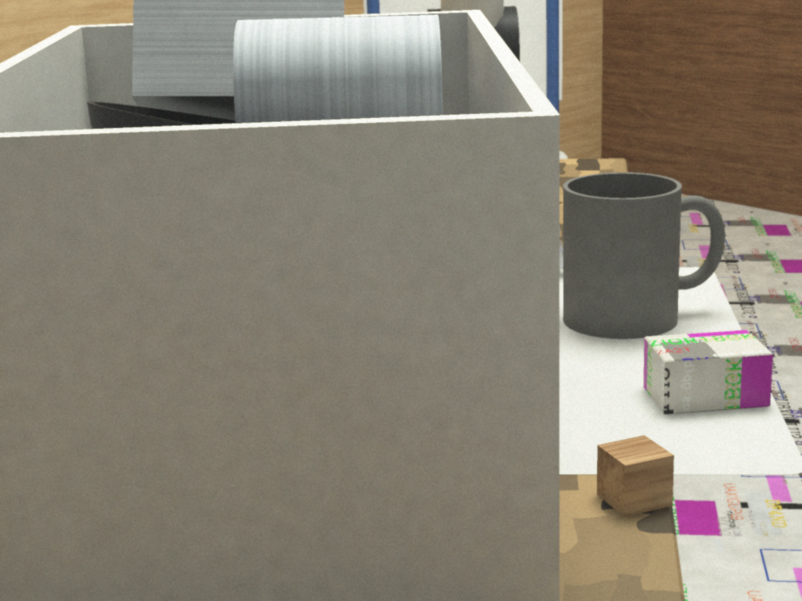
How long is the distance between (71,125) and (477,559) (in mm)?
404

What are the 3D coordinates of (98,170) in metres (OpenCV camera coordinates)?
(-0.112, -0.048, 0.502)

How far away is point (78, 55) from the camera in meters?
0.839

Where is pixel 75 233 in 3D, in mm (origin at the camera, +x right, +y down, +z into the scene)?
(-122, -25, 509)

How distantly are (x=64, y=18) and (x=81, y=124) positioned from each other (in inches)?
100.77

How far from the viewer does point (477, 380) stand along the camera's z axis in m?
0.531

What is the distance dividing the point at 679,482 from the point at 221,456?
1980 millimetres

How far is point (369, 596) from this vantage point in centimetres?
55.9

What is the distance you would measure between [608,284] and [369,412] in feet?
1.319

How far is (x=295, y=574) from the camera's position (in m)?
0.555

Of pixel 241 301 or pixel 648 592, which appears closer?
pixel 241 301

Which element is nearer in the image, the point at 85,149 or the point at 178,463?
the point at 85,149

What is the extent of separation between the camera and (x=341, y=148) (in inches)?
19.74

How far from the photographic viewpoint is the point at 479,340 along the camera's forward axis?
20.69 inches

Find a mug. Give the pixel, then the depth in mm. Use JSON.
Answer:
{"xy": [629, 253], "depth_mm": 893}

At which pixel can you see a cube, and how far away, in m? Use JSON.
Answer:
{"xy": [635, 475], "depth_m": 0.663}

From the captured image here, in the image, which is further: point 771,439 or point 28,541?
point 771,439

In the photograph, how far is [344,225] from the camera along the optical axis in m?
0.510

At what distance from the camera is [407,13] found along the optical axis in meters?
0.856
